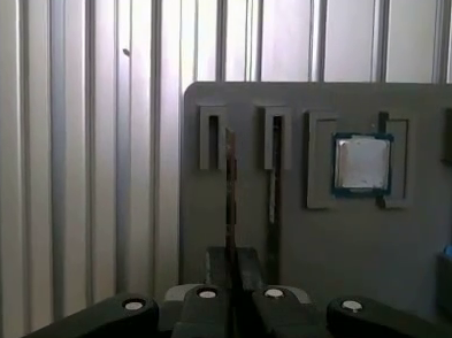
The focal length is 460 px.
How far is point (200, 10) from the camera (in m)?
0.275
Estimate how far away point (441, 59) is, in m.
0.282
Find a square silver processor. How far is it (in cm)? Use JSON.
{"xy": [361, 155], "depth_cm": 26.4}
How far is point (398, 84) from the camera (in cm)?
27.3
